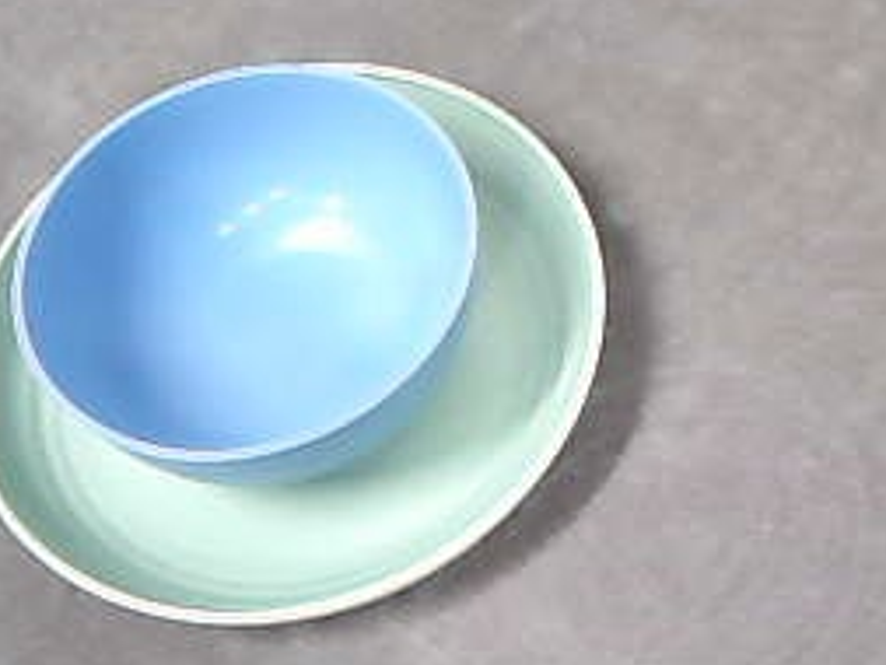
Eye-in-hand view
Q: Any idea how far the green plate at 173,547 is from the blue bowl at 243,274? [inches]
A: About 3.6 in, straight-line.
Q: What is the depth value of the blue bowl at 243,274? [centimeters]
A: Somewhere near 49.7 cm.
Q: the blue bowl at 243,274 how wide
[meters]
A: Just about 0.131 m.
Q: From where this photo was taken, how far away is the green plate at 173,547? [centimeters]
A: Looks like 46.9 cm.
